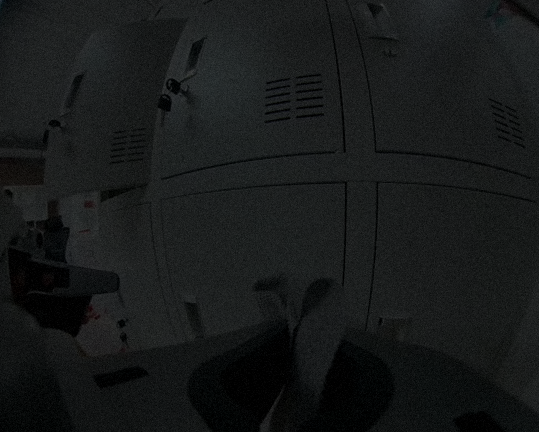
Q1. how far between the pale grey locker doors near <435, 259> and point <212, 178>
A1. That's roughly 27.2 centimeters.

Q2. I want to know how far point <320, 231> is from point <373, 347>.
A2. Roughly 11.7 centimeters in a straight line.

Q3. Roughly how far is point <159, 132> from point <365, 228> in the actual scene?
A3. Straight line: 33.3 centimeters.

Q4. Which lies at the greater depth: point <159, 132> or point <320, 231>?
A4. Point <159, 132> is deeper.

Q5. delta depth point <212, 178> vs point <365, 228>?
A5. Point <212, 178> is farther by 6.4 centimeters.

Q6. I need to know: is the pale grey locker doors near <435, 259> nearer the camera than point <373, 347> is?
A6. No.

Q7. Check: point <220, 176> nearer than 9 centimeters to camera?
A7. No.

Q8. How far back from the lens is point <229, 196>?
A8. Roughly 19.9 centimeters from the viewpoint.

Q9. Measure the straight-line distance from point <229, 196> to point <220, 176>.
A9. Close to 2.7 centimeters.

